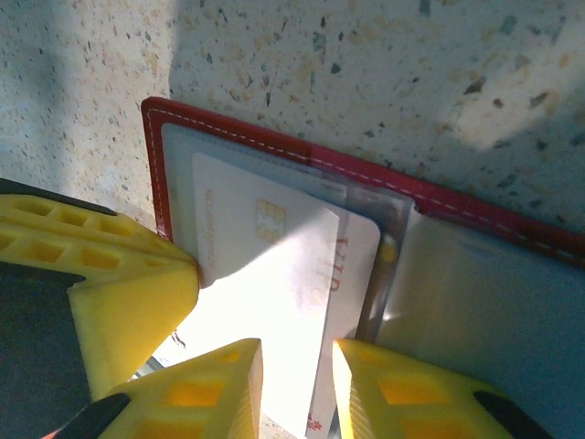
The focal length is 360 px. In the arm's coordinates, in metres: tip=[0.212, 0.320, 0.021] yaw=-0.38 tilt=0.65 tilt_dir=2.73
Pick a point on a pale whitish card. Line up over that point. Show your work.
Pale whitish card: at (267, 235)
Going straight down, the gripper lands at: (313, 341)
Offset right in the picture ≈ -0.015 m
Offset up in the picture ≈ 0.029 m
Picture right, in the arm's axes = (cos(yaw), sin(yaw)) = (cos(-0.38), sin(-0.38)) = (0.929, -0.371)
Picture up, in the arm's axes = (-sin(yaw), cos(yaw)) = (0.371, 0.929)
Move = offset right * picture right + offset up * picture up = -0.015 * (0.929, -0.371) + 0.029 * (0.371, 0.929) = (-0.003, 0.033) m
Target = tip + move = (0.212, 0.320) + (-0.003, 0.033) = (0.209, 0.353) m
Distance to move = sqrt((-0.003)^2 + 0.033^2) = 0.033 m
Lined up before the move (within 0.02 m)? 0.033 >= 0.02, so no
